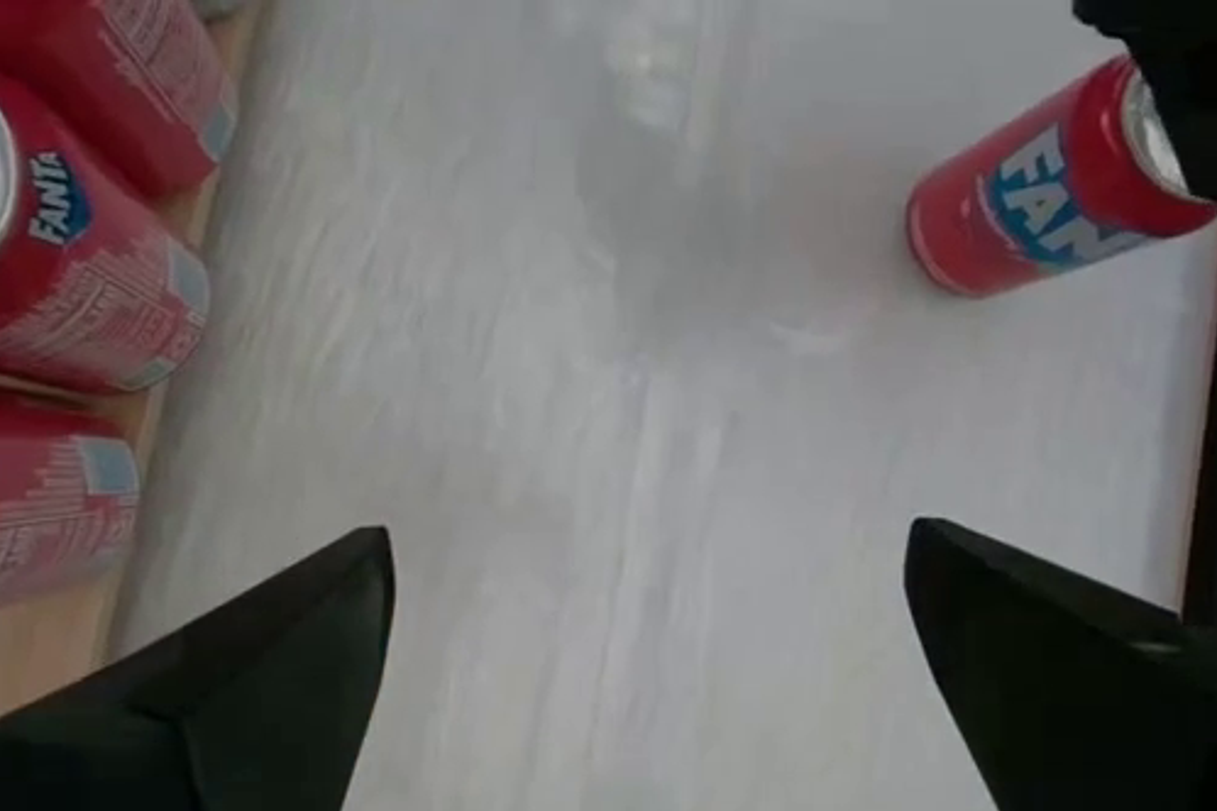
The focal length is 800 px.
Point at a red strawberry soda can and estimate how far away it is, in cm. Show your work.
Position in the image: (1066, 191)
Endpoints: (1006, 127), (1091, 262)
Apparent size = √((1091 - 1006)² + (262 - 127)²) = 160 px
Actual size ≈ 6.0 cm
Distance = focal length × actual size / apparent size = 800 × 6.0 / 160 = 30.0 cm
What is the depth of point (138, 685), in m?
0.06
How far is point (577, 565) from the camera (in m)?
0.34
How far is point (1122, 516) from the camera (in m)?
0.38
